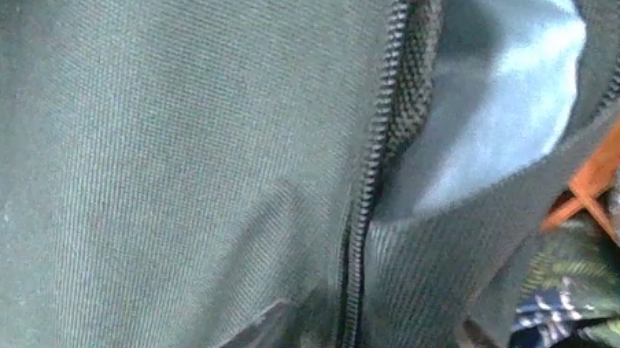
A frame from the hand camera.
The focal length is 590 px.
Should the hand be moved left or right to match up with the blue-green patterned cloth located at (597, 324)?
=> right
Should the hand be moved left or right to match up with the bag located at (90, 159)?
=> left
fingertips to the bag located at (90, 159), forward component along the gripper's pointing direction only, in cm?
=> 4.3
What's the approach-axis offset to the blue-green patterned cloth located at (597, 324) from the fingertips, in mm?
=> 15
